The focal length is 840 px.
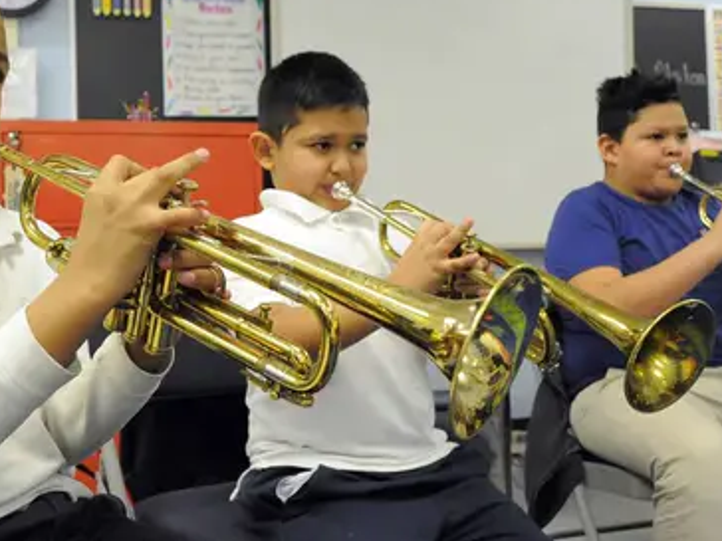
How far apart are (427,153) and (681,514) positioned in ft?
8.41

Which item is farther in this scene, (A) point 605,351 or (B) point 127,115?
(B) point 127,115

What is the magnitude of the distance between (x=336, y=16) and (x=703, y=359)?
2.76 meters

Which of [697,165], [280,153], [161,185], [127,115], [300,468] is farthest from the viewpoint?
[127,115]

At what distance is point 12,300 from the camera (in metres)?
1.01

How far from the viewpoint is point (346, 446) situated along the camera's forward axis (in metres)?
1.34

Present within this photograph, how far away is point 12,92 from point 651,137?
101 inches

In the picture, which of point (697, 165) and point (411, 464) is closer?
point (411, 464)

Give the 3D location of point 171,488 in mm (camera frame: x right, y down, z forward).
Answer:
(-376, 432, 1648)

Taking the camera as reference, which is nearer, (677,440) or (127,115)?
(677,440)

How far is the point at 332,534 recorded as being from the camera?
3.95ft

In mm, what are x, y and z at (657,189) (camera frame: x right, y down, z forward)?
(684, -187, 1967)

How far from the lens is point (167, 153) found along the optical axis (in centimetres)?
305

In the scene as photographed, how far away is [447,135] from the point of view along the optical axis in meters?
3.85

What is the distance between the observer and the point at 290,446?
1358 mm

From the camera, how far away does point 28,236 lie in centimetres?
112

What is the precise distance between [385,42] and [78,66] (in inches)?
52.3

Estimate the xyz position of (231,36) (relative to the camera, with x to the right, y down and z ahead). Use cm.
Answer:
(-56, -101, 367)

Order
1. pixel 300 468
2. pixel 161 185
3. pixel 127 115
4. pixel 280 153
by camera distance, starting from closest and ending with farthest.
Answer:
pixel 161 185, pixel 300 468, pixel 280 153, pixel 127 115

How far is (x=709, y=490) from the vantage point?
1458mm

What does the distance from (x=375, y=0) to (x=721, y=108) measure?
5.85ft

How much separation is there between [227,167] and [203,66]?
670 millimetres

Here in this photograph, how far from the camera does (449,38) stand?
387 cm
